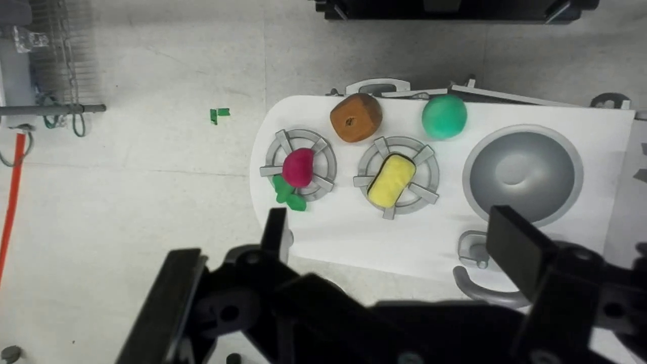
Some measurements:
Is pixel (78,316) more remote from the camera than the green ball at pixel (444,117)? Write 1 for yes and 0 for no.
1

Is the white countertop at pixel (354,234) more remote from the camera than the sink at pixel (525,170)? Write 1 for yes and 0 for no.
1

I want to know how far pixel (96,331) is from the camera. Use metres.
~1.558m

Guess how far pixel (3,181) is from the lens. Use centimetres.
~154.8cm

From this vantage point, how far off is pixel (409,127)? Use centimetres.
~60.6cm

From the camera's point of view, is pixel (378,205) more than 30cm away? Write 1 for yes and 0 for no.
1

